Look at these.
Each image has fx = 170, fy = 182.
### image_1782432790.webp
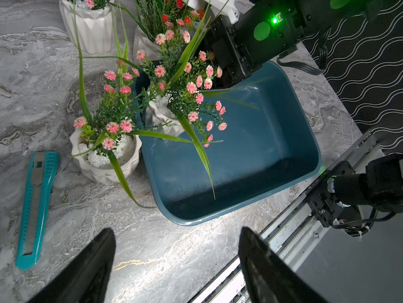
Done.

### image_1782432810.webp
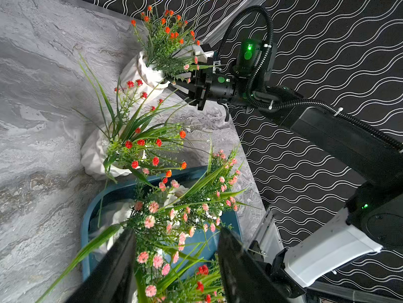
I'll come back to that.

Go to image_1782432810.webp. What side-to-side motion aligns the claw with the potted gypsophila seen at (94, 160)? 125 millimeters left
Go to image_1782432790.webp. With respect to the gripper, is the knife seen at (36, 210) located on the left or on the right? Left
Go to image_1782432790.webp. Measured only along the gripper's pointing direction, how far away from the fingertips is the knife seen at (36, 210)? 104 millimeters
